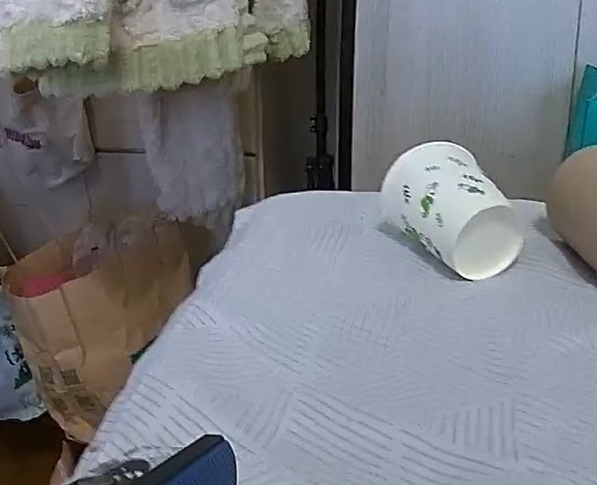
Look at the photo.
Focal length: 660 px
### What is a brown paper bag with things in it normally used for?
It is normally used for carrying or holding items such as shopping.

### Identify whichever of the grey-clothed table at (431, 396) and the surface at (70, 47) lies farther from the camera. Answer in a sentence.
From the camera's viewpoint, the farther of the grey-clothed table at (431, 396) and the surface at (70, 47) is the surface at (70, 47).

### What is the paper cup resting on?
The paper cup is lying on the surface covered with a white patterned cloth.

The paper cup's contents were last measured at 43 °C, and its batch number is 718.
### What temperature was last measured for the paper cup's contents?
43 °C

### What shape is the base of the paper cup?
The base of the cup is round.

